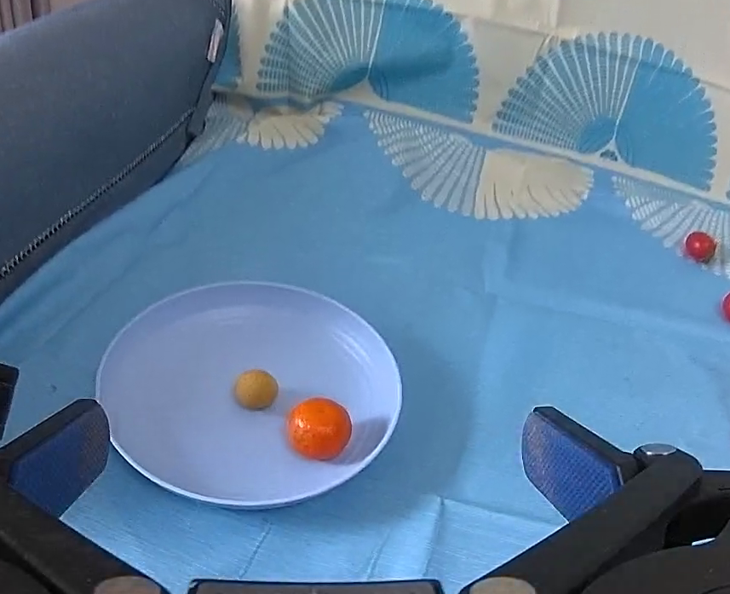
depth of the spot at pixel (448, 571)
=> 0.338 m
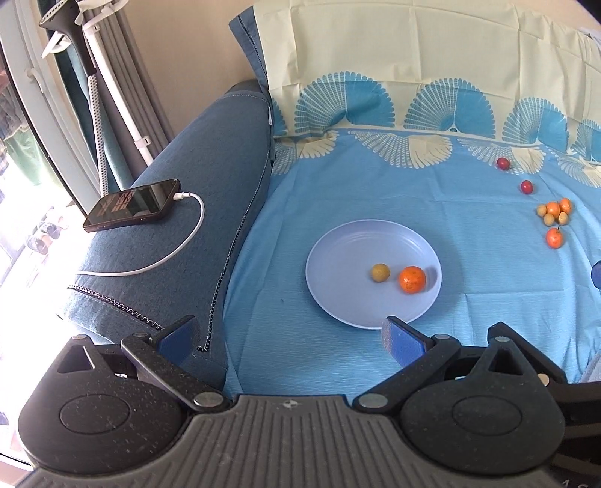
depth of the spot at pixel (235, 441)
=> 0.046 m
